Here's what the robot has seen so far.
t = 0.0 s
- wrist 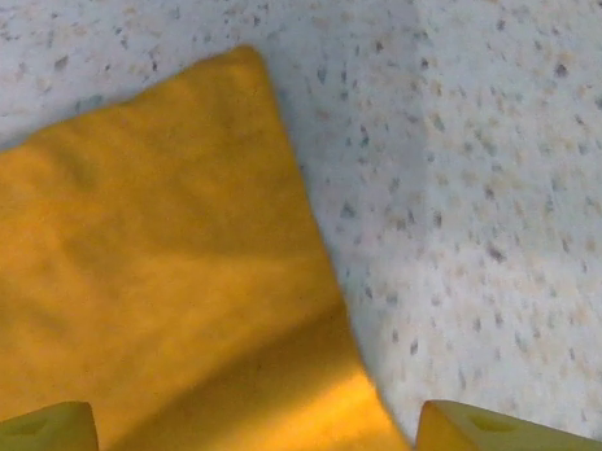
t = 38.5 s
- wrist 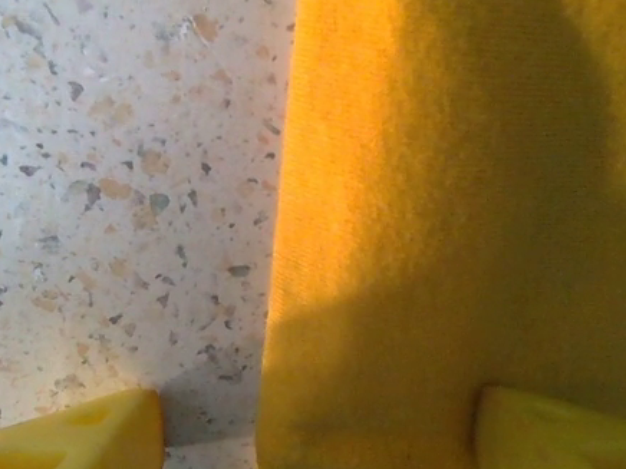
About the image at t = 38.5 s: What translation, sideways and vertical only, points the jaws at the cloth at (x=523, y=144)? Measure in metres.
I'd say 0.028 m right and 0.045 m up.
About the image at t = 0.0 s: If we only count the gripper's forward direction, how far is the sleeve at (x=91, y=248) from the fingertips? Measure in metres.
Around 0.051 m to go.
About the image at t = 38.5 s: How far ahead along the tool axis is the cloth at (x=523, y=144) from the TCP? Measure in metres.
Approximately 0.006 m.
